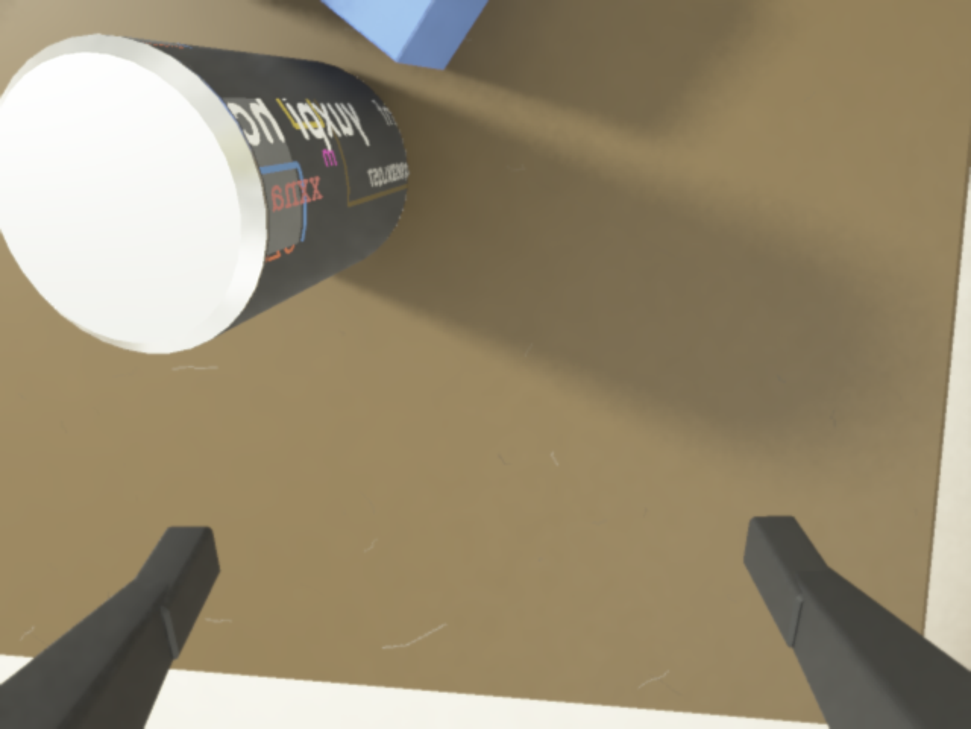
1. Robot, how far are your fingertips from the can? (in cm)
around 11.1 centimetres
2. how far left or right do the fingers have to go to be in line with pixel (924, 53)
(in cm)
right: 13.3 centimetres
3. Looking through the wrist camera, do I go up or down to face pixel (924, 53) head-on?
up
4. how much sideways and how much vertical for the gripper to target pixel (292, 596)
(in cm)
left: 8.8 centimetres, then down: 17.2 centimetres
